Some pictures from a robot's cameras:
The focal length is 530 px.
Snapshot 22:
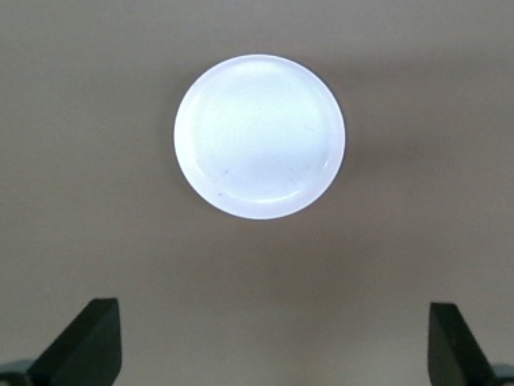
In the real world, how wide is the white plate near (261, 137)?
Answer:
around 7.3 in
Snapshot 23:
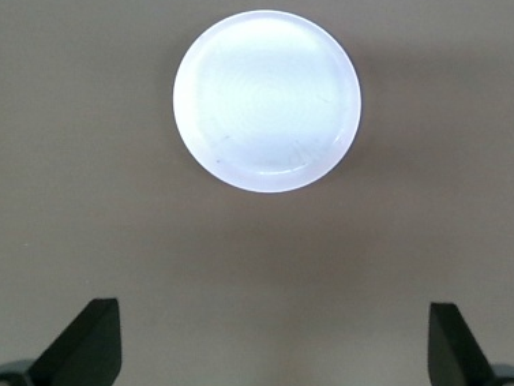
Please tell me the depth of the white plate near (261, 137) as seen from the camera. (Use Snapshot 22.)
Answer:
around 23.0 in
